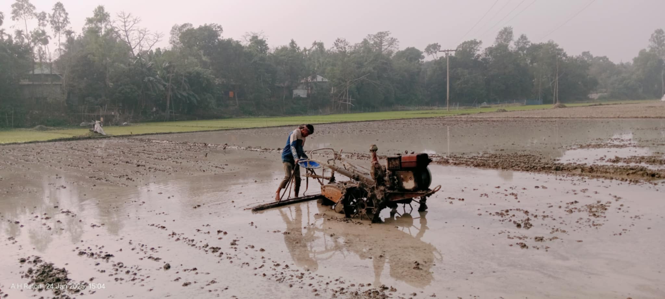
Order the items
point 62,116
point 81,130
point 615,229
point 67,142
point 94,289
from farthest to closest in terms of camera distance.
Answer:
point 62,116 → point 81,130 → point 67,142 → point 615,229 → point 94,289

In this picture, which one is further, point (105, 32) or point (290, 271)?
point (105, 32)

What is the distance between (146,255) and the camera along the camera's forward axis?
664 centimetres

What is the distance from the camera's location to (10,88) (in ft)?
142

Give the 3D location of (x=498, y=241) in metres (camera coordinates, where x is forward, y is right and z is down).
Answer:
(6.81, 2.28, 1.27)

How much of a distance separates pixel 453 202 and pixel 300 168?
20.9ft

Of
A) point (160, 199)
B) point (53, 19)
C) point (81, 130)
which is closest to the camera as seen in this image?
point (160, 199)

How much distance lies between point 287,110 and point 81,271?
61401 millimetres

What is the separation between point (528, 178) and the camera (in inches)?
467

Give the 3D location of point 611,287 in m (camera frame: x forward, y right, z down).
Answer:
(5.09, 2.87, 1.42)

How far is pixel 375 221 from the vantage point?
8203 mm

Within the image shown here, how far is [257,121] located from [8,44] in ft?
74.8

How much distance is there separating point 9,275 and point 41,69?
5164cm

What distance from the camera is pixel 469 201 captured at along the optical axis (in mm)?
9516

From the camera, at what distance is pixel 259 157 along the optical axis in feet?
59.8

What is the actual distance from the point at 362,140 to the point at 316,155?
6764 mm

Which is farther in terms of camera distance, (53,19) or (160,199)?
(53,19)

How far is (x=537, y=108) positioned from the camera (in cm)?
6072

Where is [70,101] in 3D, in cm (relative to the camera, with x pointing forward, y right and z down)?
(4656, -2455, -448)

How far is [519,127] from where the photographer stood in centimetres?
2959

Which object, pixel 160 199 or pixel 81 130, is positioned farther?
pixel 81 130

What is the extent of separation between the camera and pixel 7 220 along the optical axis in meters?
8.90

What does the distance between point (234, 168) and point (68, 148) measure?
1168 cm
